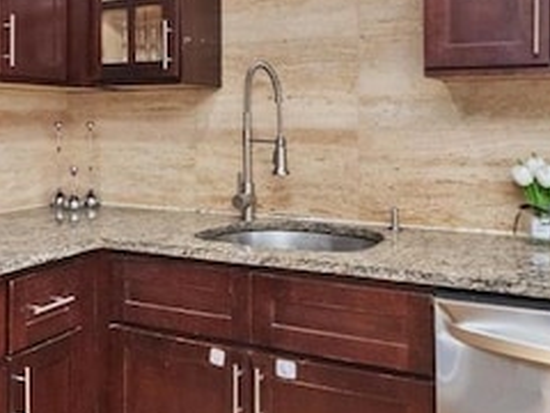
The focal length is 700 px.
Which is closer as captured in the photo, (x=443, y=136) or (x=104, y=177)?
(x=443, y=136)

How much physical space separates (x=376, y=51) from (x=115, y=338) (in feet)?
4.25

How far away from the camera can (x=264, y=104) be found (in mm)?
2656

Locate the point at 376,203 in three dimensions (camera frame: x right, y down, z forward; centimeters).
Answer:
(34, -2, 252)

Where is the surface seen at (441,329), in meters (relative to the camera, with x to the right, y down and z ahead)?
(0.39, 0.29, 1.86)

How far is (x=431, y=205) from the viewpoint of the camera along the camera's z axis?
96.3 inches

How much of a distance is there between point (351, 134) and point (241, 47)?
0.54 meters

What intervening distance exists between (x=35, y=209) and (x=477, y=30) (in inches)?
71.0

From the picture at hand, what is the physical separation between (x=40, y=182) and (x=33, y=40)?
2.41 ft

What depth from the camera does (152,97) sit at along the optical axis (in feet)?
9.33

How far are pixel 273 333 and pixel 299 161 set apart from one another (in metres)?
0.79

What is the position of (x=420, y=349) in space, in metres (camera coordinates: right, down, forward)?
(0.35, 0.35, 1.90)

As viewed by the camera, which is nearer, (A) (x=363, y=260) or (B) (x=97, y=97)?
(A) (x=363, y=260)

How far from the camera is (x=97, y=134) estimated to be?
9.68 ft

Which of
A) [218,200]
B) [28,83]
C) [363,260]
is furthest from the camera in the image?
[218,200]

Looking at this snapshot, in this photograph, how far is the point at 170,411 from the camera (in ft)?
7.23

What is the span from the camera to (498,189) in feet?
7.73

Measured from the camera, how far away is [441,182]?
242 cm

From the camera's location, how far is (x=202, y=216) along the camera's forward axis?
274 centimetres

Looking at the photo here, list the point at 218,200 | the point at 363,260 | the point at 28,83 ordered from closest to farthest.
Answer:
1. the point at 363,260
2. the point at 28,83
3. the point at 218,200

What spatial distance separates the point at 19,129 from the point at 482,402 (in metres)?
1.90

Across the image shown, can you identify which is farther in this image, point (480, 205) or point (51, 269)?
point (480, 205)

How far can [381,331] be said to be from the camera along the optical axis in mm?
1925
